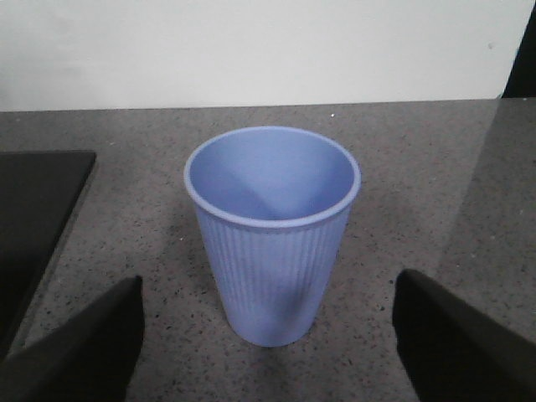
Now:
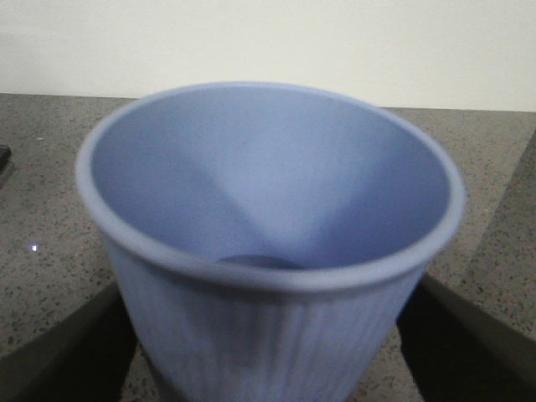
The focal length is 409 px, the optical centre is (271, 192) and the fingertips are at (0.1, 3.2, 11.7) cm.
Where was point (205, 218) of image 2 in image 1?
[242, 200]
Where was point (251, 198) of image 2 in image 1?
[263, 189]
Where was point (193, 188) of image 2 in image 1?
[235, 186]
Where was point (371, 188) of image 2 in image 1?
[320, 179]
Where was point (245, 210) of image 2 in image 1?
[261, 195]
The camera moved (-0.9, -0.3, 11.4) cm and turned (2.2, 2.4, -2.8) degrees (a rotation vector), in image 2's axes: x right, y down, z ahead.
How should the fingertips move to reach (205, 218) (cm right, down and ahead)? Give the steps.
Same point in image 1: (242, 200)
Lens distortion: too large to triangulate
Depth by eye ~ 12.8 cm
Right of the camera = (x - centre x) * depth / focal length = (205 - 271) * 12.8 / 409 = -2.1 cm
Down from the camera = (y - centre y) * depth / focal length = (218 - 192) * 12.8 / 409 = 0.8 cm
From the fingertips = (right, down, depth) - fingertips = (-2.1, 0.8, 12.8) - (0.1, 3.2, 11.7) = (-2.2, -2.4, 1.1) cm
Would closing now pinch that exact spot? no
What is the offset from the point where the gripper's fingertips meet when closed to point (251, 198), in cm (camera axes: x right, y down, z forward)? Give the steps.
Same point in image 1: (263, 189)
Lens distortion: small
With the camera's turn undone = (263, 189) rotated by (-2.2, -2.4, 2.8) degrees = (246, 204)
Disparity in y = 204 - 198 = 6 px, too small to triangulate
Depth by eye ~ 13.1 cm
Right of the camera = (x - centre x) * depth / focal length = (251 - 271) * 13.1 / 409 = -0.6 cm
Down from the camera = (y - centre y) * depth / focal length = (198 - 192) * 13.1 / 409 = 0.2 cm
From the fingertips = (right, down, depth) - fingertips = (-0.6, 0.2, 13.1) - (0.1, 3.2, 11.7) = (-0.7, -3.0, 1.4) cm
Would closing now pinch that exact spot? no
